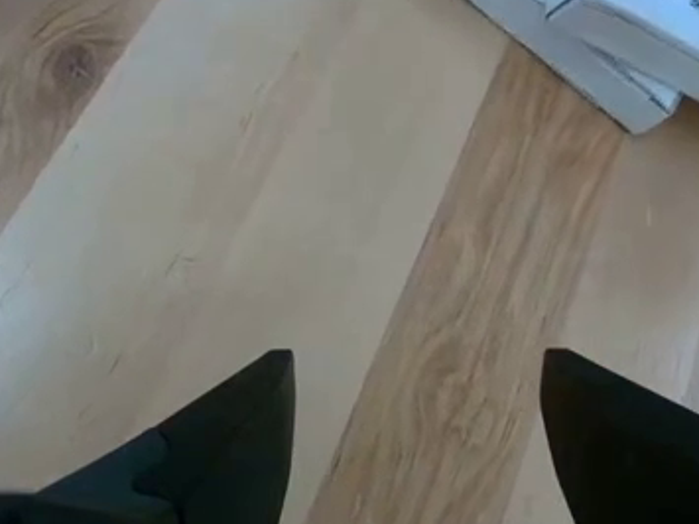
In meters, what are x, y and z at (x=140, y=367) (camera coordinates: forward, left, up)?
(0.139, 0.045, -0.023)

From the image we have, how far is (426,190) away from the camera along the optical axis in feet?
0.557

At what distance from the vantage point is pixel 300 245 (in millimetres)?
156

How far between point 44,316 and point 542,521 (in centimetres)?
12.7

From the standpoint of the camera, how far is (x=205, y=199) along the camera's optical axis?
152 mm

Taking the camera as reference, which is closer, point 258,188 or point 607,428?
point 607,428

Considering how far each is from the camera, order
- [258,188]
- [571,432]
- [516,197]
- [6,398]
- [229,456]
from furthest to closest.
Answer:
[516,197] > [258,188] > [6,398] > [571,432] > [229,456]

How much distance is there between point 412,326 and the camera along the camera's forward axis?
160 millimetres

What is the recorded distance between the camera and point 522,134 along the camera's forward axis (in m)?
0.183

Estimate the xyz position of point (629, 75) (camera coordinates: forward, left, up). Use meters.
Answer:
(0.182, -0.081, 0.054)

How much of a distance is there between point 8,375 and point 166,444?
3.03 inches

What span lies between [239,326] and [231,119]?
0.051m

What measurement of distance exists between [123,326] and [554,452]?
9.3cm

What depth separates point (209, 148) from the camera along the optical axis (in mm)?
155

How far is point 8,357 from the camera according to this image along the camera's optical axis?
0.132 metres

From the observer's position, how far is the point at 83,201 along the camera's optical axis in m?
0.144

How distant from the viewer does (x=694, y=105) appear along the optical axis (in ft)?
0.677

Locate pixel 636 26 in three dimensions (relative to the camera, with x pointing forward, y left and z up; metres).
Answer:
(0.165, -0.075, 0.062)

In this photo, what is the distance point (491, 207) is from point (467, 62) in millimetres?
44

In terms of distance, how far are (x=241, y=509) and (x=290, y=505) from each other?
0.229 feet

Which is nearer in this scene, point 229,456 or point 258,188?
point 229,456

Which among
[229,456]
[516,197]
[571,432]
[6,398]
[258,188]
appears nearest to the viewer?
[229,456]

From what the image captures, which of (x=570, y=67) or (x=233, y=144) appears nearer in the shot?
(x=233, y=144)
